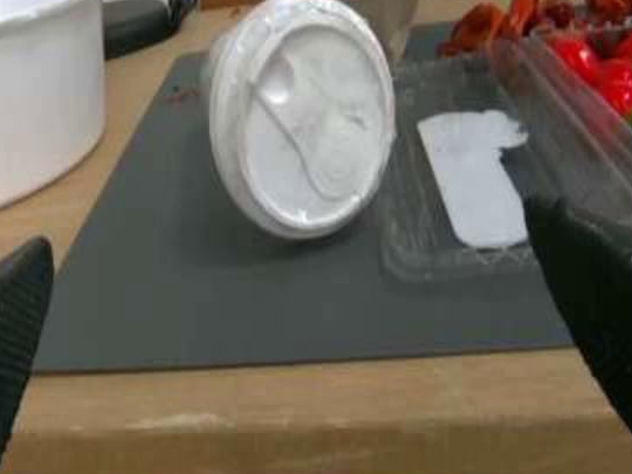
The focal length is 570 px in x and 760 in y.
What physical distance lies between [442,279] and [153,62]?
41.2cm

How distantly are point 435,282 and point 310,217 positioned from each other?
0.058 meters

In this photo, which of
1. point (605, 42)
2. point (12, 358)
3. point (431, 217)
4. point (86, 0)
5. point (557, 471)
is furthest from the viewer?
point (605, 42)

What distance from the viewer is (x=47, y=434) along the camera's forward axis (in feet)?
0.660

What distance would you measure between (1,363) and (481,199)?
24.0 cm

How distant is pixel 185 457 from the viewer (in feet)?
0.661

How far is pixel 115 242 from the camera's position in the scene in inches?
11.62

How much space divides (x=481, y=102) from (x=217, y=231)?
0.185m

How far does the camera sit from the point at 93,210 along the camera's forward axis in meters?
0.326

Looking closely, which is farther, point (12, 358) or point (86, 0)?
point (86, 0)

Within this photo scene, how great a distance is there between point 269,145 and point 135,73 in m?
0.344

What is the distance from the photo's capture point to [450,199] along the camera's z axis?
0.962 ft

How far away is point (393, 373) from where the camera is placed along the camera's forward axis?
0.699 ft

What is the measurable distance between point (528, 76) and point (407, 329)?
0.202 metres

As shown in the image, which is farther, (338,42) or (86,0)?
(86,0)

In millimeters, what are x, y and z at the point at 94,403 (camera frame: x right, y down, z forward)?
(-84, 47, 210)

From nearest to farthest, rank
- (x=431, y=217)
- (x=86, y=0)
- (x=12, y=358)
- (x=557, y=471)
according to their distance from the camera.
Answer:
1. (x=12, y=358)
2. (x=557, y=471)
3. (x=431, y=217)
4. (x=86, y=0)

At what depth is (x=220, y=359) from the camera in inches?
8.75

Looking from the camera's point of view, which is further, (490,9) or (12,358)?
(490,9)

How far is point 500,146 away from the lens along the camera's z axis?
32.6 centimetres

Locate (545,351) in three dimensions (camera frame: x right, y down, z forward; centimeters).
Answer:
(7.9, 3.0, 21.5)

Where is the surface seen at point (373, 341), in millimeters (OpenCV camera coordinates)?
(21, 29, 225)

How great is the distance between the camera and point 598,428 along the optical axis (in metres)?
0.194
